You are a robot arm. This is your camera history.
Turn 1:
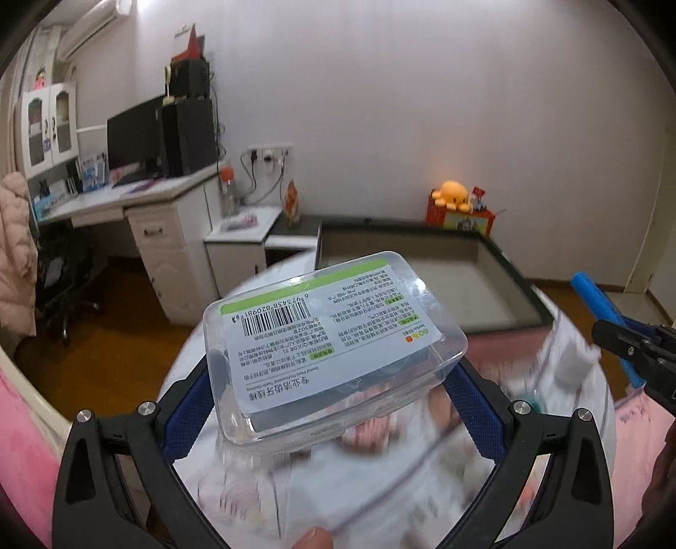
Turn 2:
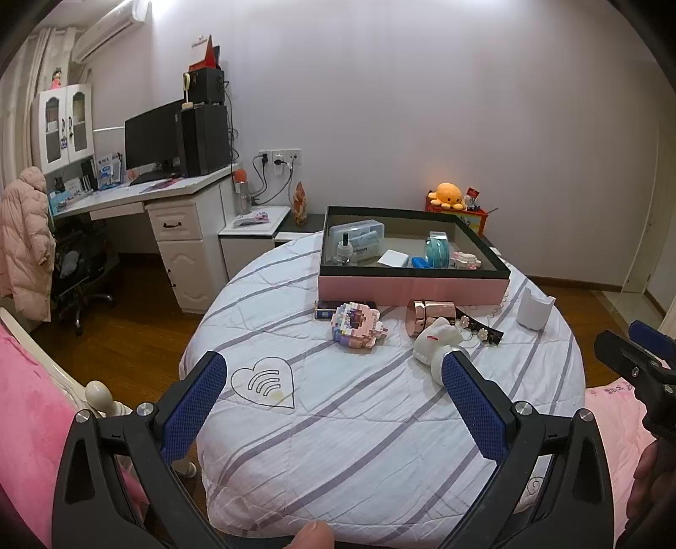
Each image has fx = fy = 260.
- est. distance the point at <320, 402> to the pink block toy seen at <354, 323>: 10.0cm
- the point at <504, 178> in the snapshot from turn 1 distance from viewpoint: 119.2cm
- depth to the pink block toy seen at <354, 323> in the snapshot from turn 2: 29.2cm
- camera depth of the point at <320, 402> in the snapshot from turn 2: 22.4cm
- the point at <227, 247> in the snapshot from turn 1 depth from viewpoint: 111.3cm
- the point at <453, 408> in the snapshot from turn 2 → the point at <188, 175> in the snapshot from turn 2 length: 138.0cm
